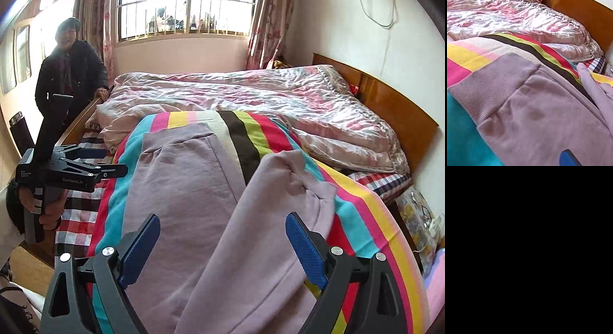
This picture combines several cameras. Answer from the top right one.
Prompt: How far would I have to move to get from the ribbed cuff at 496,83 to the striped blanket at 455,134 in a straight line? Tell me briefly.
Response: About 3.4 inches.

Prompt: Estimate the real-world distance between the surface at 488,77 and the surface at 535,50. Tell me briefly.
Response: About 6.6 inches, straight-line.

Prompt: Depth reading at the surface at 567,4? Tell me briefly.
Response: Around 57.4 inches.

